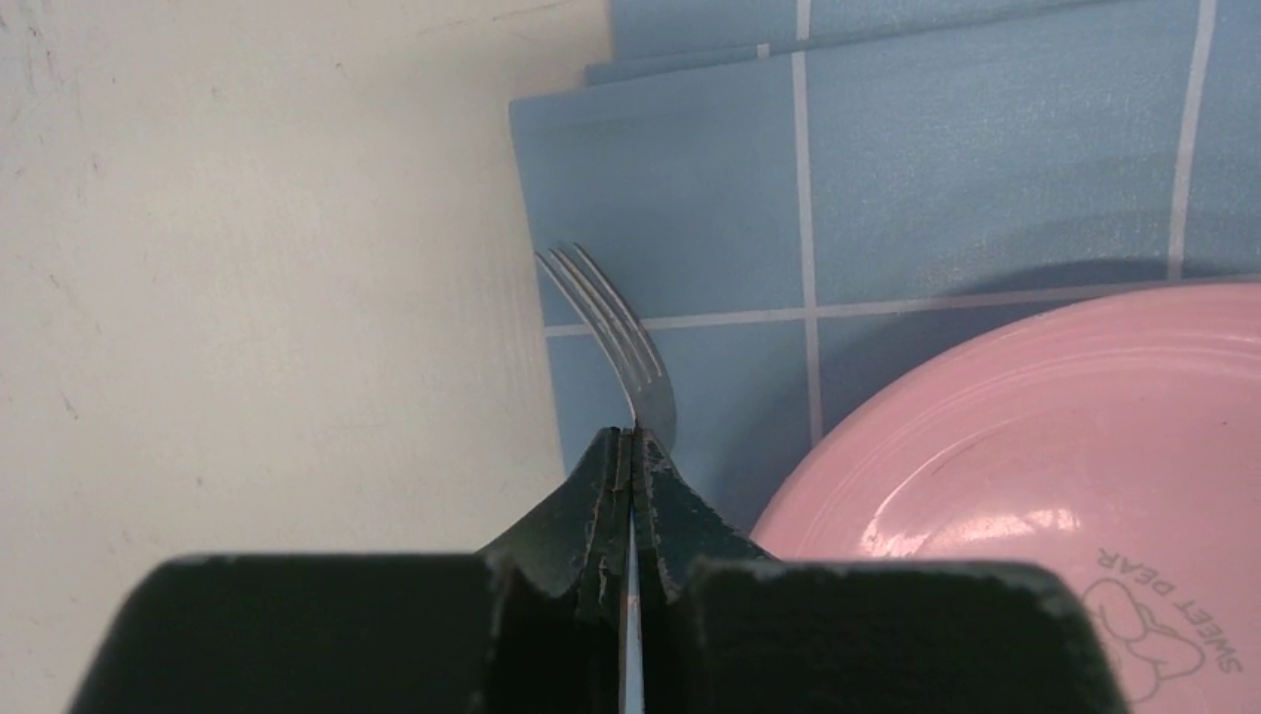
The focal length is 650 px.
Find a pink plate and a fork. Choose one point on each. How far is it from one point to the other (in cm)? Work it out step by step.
Pink plate: pixel (1058, 449), depth ≈ 15.6 cm
Fork: pixel (576, 274), depth ≈ 17.5 cm
Difference in the image plane ≈ 12.8 cm
Depth difference = 17.5 - 15.6 = 1.9 cm
Distance = √(difference in the image plane² + depth difference²) = √(12.8² + 1.9²) = 12.9 cm
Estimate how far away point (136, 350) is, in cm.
21.2
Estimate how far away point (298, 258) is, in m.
0.19
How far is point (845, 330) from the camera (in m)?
0.17
